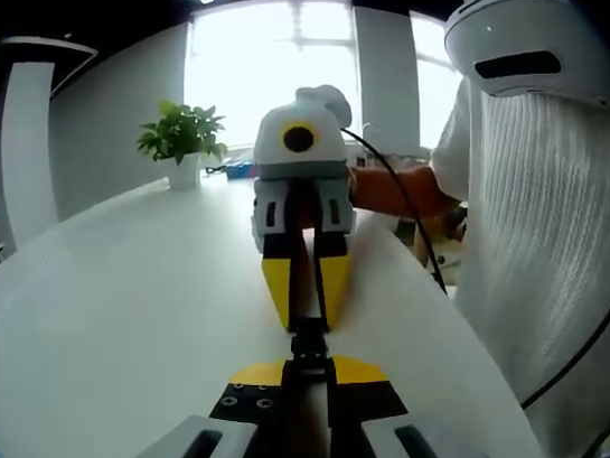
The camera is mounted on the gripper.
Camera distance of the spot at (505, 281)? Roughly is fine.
Around 6 inches.
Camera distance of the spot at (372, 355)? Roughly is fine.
Around 5 inches.
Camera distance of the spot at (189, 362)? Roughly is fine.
Around 5 inches.
